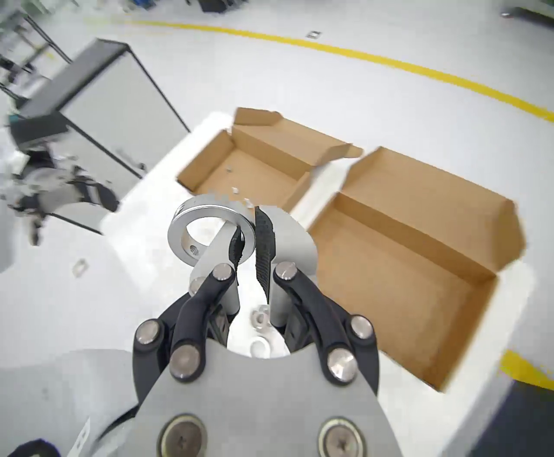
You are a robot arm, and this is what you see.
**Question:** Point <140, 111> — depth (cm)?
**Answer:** 89.4 cm

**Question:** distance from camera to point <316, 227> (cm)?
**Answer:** 45.9 cm

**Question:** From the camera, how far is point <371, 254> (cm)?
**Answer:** 44.0 cm

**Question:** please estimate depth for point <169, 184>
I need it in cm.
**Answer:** 69.6 cm

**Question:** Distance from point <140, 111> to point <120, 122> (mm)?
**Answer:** 97 mm

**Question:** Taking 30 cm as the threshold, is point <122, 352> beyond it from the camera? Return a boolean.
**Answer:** true

